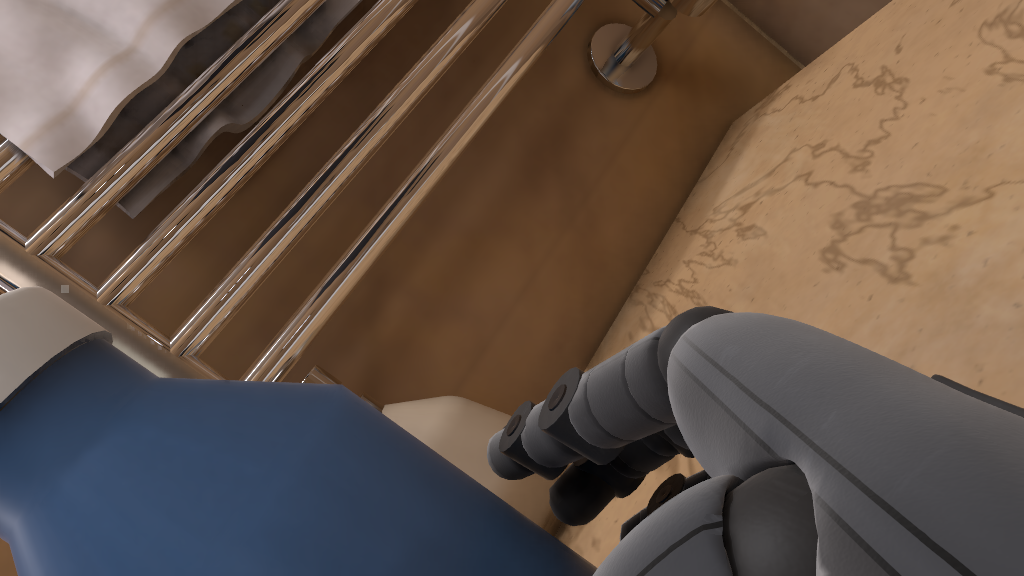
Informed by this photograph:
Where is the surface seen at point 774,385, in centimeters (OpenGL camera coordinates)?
(3.4, -1.3, -9.6)

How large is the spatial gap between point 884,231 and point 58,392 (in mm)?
313

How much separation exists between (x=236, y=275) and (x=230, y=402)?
285 millimetres

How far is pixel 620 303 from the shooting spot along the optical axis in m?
0.609

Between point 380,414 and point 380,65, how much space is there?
47.3 cm

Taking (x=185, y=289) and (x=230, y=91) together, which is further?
(x=185, y=289)

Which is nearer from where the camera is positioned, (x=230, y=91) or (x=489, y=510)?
(x=489, y=510)

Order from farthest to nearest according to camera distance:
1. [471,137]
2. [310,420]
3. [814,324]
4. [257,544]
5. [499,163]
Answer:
[499,163]
[471,137]
[814,324]
[310,420]
[257,544]

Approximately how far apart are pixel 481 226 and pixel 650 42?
0.726 ft

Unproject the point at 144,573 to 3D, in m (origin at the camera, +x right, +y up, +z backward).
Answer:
(-0.065, -0.051, -0.130)

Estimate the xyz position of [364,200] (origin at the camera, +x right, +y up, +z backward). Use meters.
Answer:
(-0.112, 0.067, -0.558)

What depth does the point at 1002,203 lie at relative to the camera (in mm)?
264

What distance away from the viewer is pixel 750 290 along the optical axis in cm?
40.5

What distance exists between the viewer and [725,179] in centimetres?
59.2

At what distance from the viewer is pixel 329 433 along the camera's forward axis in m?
0.151

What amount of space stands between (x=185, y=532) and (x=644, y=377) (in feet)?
0.293

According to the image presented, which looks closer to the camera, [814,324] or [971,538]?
[971,538]

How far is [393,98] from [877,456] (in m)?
0.448

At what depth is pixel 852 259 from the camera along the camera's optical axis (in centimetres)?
33.1

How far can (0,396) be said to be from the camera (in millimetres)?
142

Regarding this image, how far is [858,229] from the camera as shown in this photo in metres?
0.345

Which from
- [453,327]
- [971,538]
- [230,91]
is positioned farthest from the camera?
[453,327]

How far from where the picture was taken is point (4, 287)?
15.06 inches
